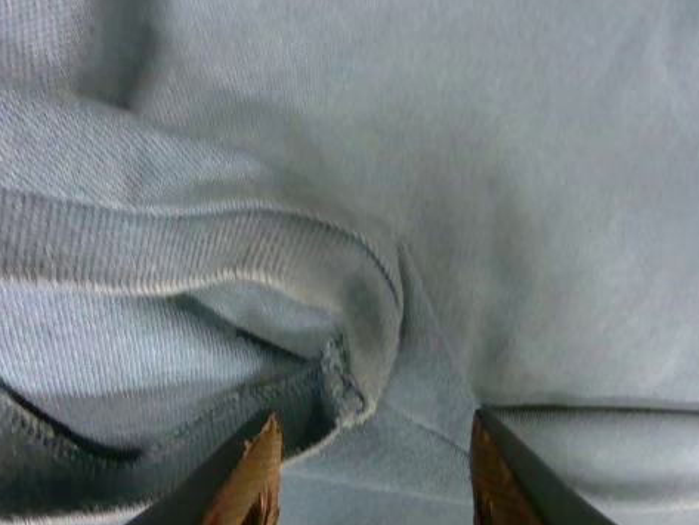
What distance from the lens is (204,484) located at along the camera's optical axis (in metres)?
0.07

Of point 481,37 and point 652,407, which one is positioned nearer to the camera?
point 481,37

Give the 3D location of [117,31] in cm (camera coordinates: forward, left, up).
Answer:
(12.5, 5.9, 5.9)

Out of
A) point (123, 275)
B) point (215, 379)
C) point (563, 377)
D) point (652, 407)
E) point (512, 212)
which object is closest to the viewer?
point (123, 275)

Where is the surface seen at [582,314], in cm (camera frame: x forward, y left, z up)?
(19.4, -9.7, -2.2)

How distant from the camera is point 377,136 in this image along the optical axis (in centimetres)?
15.1

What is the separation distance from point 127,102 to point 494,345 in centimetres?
14.6

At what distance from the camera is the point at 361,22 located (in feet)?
0.47

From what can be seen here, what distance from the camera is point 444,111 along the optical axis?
0.16 meters

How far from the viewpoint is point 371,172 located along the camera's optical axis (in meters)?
0.15

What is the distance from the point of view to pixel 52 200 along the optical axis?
118 mm

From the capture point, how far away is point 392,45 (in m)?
0.15

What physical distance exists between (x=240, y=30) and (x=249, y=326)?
84mm

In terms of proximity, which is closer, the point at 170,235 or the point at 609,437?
the point at 170,235

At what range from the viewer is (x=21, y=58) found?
0.393 feet

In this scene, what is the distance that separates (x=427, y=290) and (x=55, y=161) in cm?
11.5

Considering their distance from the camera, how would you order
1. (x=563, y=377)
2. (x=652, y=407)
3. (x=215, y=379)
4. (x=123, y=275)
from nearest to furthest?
(x=123, y=275)
(x=215, y=379)
(x=563, y=377)
(x=652, y=407)

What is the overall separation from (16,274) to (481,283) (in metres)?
0.14

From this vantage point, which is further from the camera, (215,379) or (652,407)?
(652,407)

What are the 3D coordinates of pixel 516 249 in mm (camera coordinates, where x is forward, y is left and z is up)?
(176, -63, 5)

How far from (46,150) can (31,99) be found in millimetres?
12

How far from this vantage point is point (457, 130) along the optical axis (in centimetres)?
15.9
